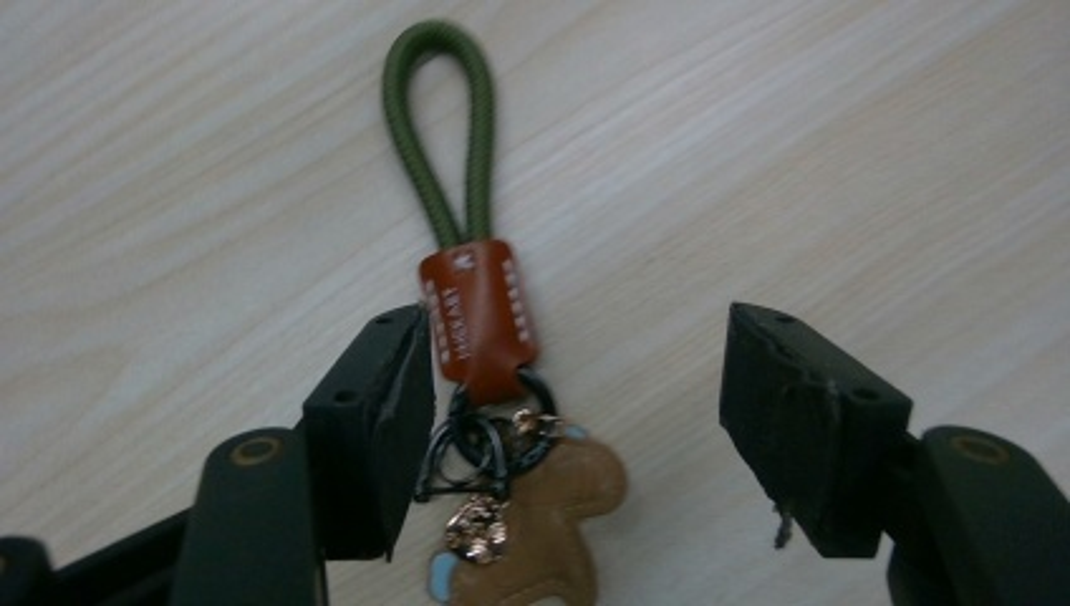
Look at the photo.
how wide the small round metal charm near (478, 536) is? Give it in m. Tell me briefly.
Probably around 0.015 m.

